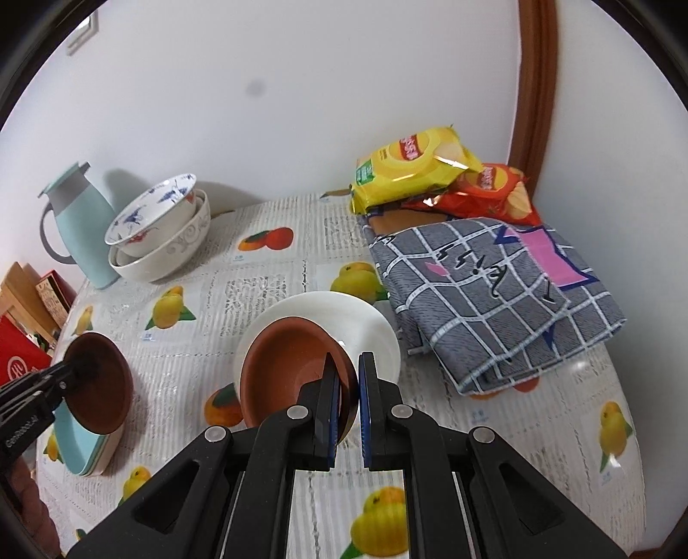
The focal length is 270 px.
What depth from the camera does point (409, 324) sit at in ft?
0.745

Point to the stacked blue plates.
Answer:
(86, 452)

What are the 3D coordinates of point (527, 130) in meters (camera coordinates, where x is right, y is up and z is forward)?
(0.340, 0.310, 0.349)

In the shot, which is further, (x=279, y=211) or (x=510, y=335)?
(x=279, y=211)

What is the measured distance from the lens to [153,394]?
21.8 cm

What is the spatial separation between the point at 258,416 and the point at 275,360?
1.17 inches

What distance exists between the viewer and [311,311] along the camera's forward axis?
221mm

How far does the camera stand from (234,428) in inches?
7.85

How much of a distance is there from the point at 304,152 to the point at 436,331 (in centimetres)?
36.3

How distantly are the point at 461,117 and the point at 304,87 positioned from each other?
0.275 meters

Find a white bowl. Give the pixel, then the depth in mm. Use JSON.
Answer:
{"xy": [370, 318], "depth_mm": 204}

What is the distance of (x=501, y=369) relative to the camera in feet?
0.624

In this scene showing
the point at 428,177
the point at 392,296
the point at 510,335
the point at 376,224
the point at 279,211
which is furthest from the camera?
the point at 279,211

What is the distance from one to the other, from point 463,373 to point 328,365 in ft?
0.349

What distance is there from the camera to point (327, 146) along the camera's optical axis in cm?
39.4

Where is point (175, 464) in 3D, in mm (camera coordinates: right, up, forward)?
(-47, -46, 49)

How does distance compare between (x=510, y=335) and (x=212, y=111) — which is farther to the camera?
(x=212, y=111)

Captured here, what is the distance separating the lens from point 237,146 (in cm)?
36.3

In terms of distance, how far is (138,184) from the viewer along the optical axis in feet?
1.163
